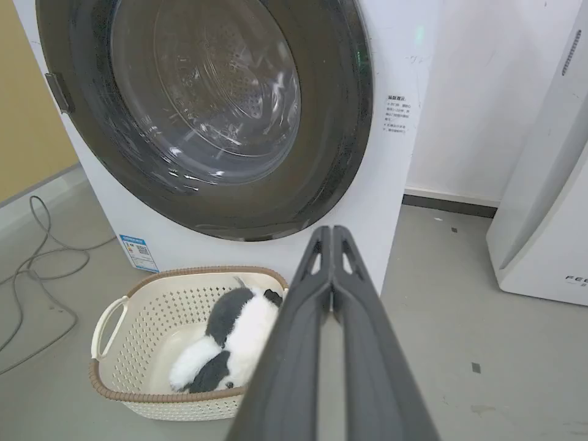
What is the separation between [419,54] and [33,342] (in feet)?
2.967

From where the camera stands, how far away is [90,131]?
0.522m

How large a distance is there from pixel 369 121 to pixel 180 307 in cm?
53.2

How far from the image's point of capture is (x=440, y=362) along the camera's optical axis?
0.585 metres

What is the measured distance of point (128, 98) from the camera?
1.684ft

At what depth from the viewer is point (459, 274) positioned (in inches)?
30.12

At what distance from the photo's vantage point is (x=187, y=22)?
433 mm

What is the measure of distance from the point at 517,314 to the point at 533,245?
183 millimetres

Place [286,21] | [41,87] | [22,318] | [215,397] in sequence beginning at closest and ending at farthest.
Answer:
[286,21] → [215,397] → [22,318] → [41,87]

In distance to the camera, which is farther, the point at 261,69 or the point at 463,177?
the point at 463,177

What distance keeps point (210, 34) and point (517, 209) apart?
0.719 m

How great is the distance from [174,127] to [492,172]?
85.8 centimetres

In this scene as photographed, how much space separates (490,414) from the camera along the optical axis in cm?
49.9

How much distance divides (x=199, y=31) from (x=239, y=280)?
1.377 feet

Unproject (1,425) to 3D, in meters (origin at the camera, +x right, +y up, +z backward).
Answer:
(-0.516, -0.362, -0.546)

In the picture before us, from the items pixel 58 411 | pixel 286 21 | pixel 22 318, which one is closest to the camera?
pixel 286 21

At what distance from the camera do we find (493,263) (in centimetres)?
75.4

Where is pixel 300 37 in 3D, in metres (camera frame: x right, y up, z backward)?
(0.007, 0.210, -0.342)

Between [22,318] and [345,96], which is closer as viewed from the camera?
[345,96]

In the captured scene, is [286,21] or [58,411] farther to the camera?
[58,411]

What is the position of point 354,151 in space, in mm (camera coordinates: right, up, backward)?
(77, 89, -378)

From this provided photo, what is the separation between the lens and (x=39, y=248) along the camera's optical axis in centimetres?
93.3

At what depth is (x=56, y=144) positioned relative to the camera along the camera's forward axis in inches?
43.31
